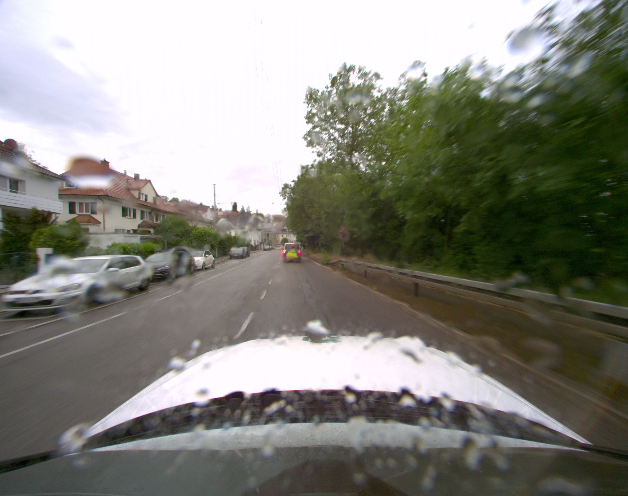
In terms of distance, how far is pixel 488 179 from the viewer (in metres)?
5.78

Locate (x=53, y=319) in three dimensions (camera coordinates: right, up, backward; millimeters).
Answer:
(-6593, -1781, -5839)

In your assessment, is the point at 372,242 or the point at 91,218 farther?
the point at 91,218

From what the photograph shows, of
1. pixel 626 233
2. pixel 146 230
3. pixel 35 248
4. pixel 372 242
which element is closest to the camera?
pixel 626 233

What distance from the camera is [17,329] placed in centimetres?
518

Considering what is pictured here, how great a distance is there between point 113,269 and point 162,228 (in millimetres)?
28016

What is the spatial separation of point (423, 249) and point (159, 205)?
137 feet

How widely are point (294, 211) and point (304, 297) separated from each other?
1469 inches

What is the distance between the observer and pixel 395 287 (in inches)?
304

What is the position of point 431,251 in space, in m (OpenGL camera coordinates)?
(5.35, -0.22, -11.17)

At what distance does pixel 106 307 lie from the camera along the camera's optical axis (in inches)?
273

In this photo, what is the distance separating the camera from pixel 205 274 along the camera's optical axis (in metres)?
14.2

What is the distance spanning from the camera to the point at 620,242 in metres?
6.73

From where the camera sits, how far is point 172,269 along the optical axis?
1234 centimetres

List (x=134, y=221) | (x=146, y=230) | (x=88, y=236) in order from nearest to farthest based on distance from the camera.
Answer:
(x=88, y=236), (x=134, y=221), (x=146, y=230)

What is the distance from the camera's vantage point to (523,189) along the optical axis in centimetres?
457

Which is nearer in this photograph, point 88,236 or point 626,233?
point 626,233

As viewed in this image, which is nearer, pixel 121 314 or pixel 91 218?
pixel 121 314

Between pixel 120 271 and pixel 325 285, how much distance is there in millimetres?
7189

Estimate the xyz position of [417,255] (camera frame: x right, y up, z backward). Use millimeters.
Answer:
(4868, -407, -11521)

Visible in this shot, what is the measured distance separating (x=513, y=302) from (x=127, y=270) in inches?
428

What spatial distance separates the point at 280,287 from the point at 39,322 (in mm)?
6283

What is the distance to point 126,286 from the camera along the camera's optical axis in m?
8.26
